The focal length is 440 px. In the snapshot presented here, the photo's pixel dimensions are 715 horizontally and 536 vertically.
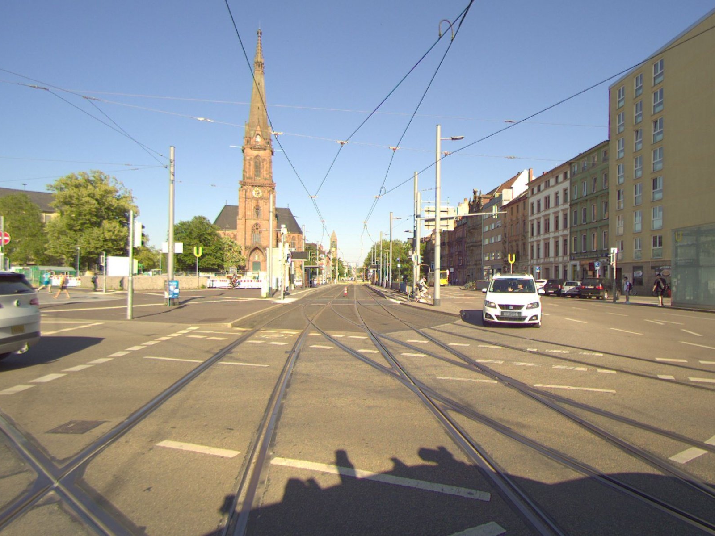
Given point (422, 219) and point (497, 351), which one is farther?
point (422, 219)

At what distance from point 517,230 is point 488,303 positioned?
218ft

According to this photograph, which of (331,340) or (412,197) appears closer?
(331,340)

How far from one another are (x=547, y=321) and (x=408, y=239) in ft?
62.9

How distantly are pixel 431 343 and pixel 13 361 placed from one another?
7910 millimetres

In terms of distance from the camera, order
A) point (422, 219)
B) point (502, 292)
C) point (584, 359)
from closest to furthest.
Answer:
point (584, 359)
point (502, 292)
point (422, 219)

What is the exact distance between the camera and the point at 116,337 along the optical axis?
36.1 ft

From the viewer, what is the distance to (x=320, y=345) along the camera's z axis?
9.72 meters

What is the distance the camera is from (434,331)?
12.3m

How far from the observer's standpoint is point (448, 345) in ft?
31.6

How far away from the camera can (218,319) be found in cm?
1507

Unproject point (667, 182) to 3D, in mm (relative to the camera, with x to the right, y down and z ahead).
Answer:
(28568, -7605, 38886)

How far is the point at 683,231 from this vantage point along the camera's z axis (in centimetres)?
2246

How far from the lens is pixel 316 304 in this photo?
78.9ft

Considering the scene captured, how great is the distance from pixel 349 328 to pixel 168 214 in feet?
46.2

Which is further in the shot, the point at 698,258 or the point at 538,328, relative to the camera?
the point at 698,258

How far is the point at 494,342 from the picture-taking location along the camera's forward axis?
392 inches

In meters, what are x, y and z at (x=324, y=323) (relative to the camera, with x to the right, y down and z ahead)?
(-1.06, 1.73, 14.44)

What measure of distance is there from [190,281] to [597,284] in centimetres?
3997

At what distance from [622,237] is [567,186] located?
14.5 metres

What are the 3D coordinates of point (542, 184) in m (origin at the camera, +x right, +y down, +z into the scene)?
(28.36, -12.22, 65.77)

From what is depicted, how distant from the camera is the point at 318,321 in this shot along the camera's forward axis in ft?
48.4

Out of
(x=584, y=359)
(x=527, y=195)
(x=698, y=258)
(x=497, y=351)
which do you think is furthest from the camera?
(x=527, y=195)
